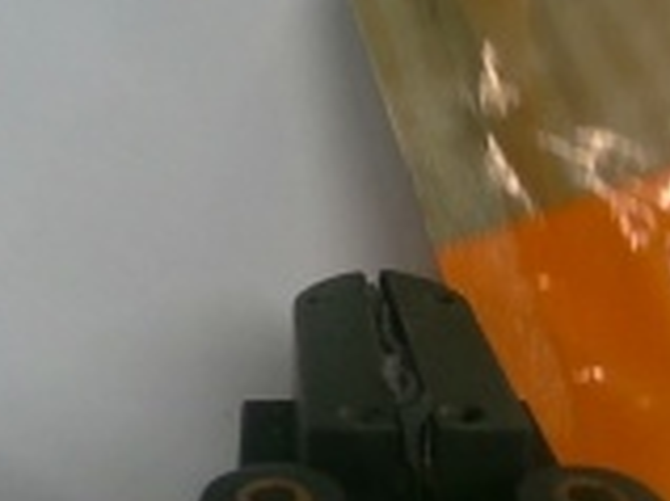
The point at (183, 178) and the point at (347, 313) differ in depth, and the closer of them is the point at (347, 313).
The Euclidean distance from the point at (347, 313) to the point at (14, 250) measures five centimetres.
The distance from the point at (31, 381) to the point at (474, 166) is six centimetres.
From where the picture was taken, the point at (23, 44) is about thirteen centimetres away.
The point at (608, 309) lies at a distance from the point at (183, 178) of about six centimetres.
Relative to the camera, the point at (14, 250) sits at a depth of twelve centimetres.
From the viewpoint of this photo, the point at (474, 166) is eleven centimetres away.
